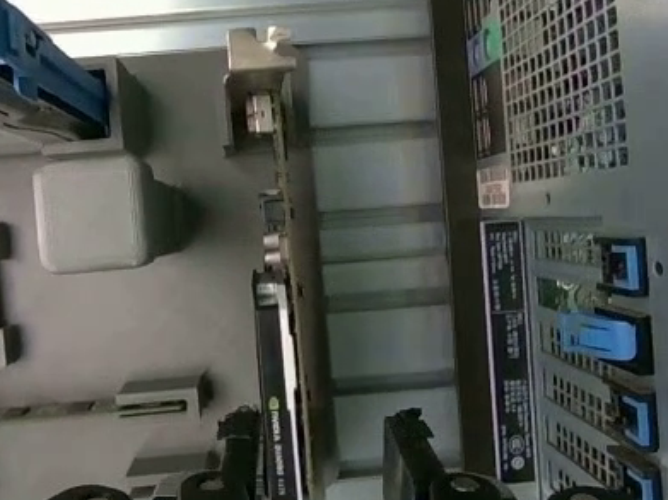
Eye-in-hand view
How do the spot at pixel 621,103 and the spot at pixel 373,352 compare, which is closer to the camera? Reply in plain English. That's the spot at pixel 621,103.
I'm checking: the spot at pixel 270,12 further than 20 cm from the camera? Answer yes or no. yes
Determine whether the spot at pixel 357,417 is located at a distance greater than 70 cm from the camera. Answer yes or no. no
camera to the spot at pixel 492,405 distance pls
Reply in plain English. About 31.3 cm.
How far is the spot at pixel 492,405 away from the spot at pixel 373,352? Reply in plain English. Looks like 5.9 cm.
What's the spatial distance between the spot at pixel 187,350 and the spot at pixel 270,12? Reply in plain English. ~16.3 cm
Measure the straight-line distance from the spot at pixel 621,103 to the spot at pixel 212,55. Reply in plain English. About 18.8 cm apart.
